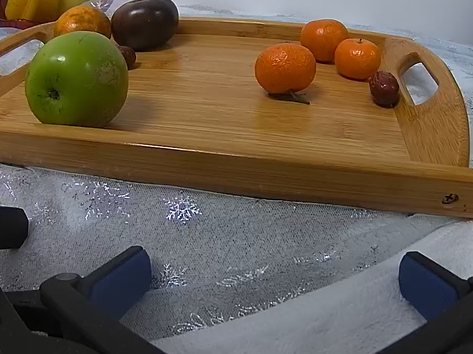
[request] I want to know how far the smaller tangerine at (355, 56) is from the camera.
[reply] Roughly 28.7 cm.
[request] Please work out how wide the smaller tangerine at (355, 56) is.
[reply] Around 3.6 cm across.
[request] What depth does the camera see the green apple at?
[reply] Estimated at 17.6 cm.
